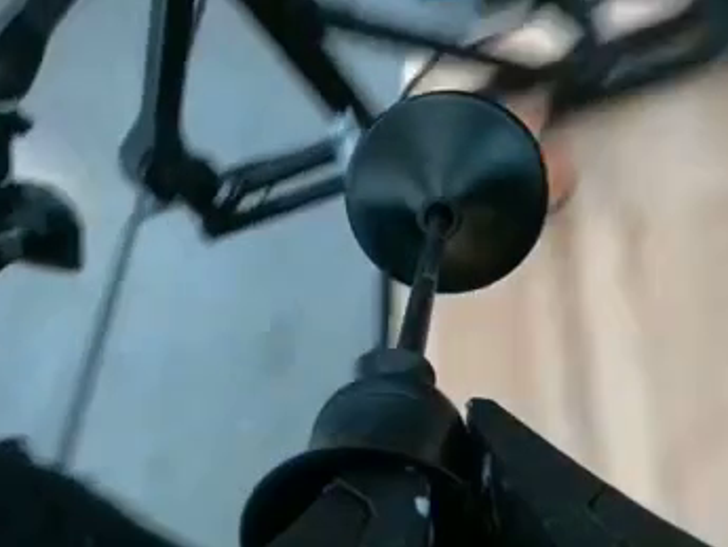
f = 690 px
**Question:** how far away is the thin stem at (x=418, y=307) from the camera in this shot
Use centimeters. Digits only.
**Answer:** 13.5

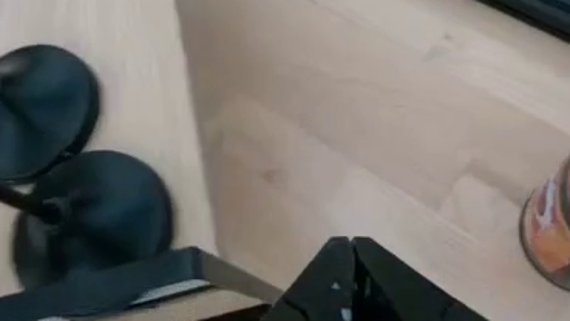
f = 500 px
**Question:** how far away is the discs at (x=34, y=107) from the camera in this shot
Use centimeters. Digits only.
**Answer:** 21.9

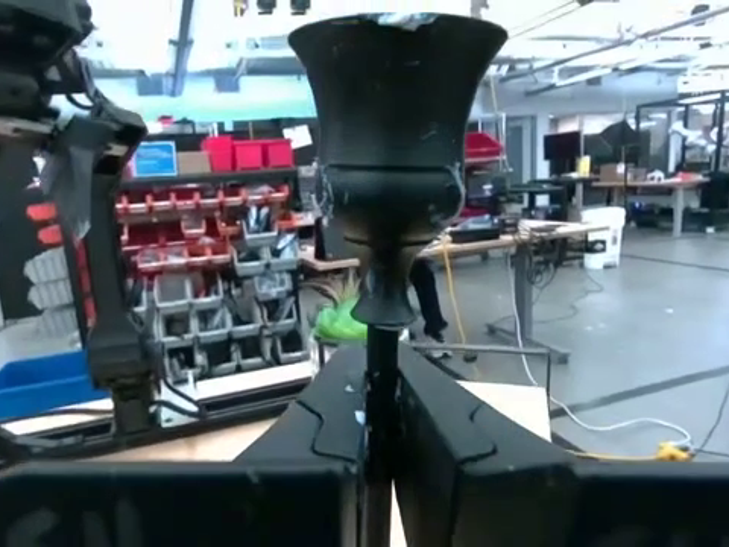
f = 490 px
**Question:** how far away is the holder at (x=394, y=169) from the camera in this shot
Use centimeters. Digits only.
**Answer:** 8.0

